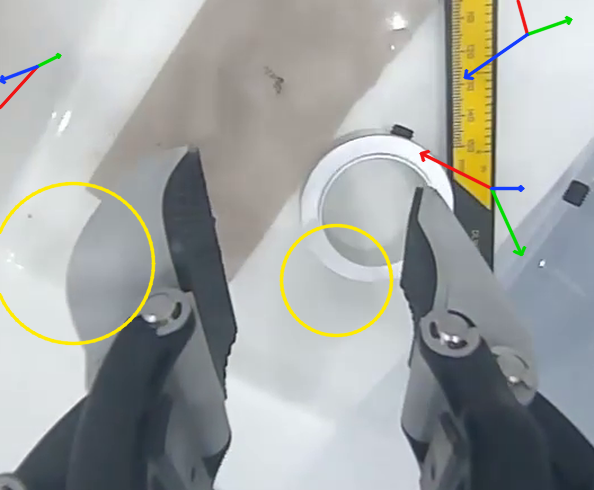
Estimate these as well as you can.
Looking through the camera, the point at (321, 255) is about 19 cm away.
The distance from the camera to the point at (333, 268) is 19 cm.
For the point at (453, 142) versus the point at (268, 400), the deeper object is the point at (268, 400).
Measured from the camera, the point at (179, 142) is 18 cm away.
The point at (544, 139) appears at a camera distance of 18 cm.
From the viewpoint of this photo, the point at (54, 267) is 19 cm away.
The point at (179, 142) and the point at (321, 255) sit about 6 cm from each other.
